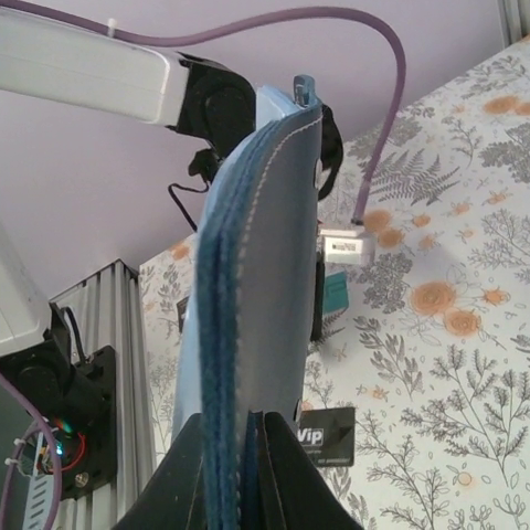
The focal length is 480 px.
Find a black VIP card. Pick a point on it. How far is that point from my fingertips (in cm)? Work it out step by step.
Where the fingertips would meet: pixel (242, 437), depth ~ 9.5 cm
Black VIP card: pixel (326, 425), depth ~ 41.3 cm
Forward = object depth - fingertip depth = 41.3 - 9.5 = 31.8 cm
Right of the fingertips ~ 8.0 cm
Down from the fingertips ~ 10.3 cm
Total distance = sqrt(forward**2 + right**2 + down**2) = sqrt(31.8**2 + 8.0**2 + 10.3**2) = 34.4 cm
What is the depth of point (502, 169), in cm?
52.7
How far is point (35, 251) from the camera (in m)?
0.773
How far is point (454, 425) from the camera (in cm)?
36.2
